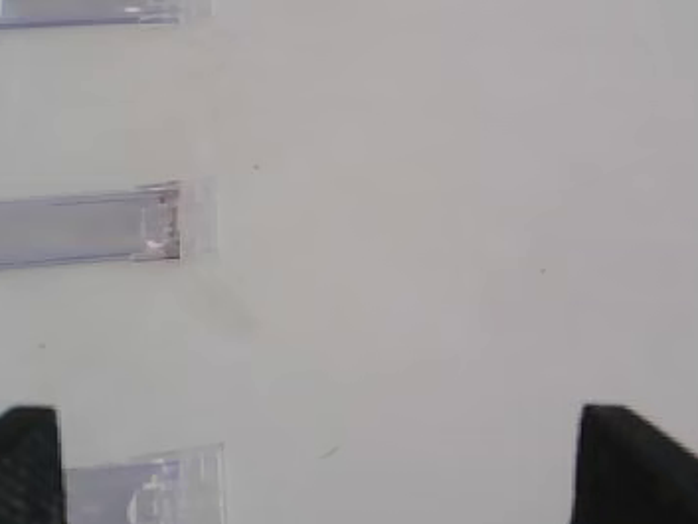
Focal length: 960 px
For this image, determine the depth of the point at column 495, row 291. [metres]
0.388 m
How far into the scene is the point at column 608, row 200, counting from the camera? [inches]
16.4 in
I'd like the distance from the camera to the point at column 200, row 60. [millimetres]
463 mm
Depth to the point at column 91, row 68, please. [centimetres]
45.8 cm
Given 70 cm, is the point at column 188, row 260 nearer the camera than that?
yes
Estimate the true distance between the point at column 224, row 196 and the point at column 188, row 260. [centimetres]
3.6 cm
